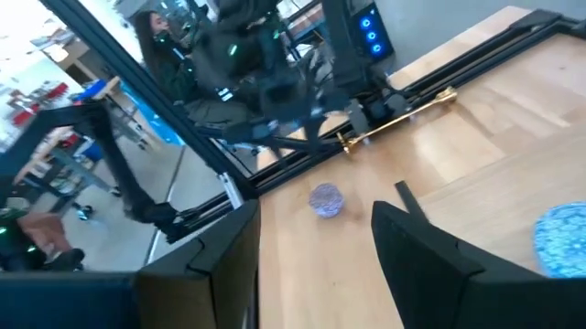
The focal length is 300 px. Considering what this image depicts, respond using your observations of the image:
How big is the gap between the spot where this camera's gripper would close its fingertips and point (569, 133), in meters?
0.306

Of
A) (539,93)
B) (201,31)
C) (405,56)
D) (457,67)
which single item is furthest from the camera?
(405,56)

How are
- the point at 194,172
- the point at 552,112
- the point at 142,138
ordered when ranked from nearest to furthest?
the point at 552,112 → the point at 194,172 → the point at 142,138

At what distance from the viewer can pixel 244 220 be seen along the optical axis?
0.086 m

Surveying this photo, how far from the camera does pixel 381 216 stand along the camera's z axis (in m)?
0.097

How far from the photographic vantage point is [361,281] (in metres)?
0.449

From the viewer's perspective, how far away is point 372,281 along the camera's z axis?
439 mm

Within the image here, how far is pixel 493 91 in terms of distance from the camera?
1.835 ft

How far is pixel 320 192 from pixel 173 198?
9.013 feet

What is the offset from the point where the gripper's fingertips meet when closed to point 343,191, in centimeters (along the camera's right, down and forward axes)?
(9.4, 3.9, 48.7)

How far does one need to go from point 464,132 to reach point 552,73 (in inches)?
6.98

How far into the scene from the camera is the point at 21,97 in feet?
13.113

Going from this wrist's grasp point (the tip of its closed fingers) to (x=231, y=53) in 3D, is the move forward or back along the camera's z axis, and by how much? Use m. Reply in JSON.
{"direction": "forward", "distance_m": 0.248}

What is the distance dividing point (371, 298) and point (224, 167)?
0.416 m

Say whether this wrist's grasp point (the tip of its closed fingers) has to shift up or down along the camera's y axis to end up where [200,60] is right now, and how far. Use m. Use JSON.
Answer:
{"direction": "up", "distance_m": 0.144}

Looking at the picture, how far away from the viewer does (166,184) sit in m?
3.378

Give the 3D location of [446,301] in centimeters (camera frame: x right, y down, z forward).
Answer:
(3.4, 3.1, 6.5)

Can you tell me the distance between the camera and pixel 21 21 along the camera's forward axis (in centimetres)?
403.2

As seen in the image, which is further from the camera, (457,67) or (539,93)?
(457,67)

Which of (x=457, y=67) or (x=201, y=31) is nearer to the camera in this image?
(x=201, y=31)

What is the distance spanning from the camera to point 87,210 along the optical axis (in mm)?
3948

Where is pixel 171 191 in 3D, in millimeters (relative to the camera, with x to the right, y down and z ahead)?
(-1271, 306, 3139)

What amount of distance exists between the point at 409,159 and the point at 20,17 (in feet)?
18.325

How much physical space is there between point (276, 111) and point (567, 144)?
31.7 cm

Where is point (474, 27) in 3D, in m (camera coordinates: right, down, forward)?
(0.455, -0.335, 0.731)

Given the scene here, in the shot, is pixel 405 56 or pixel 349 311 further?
pixel 405 56

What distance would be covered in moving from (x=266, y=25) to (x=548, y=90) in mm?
481
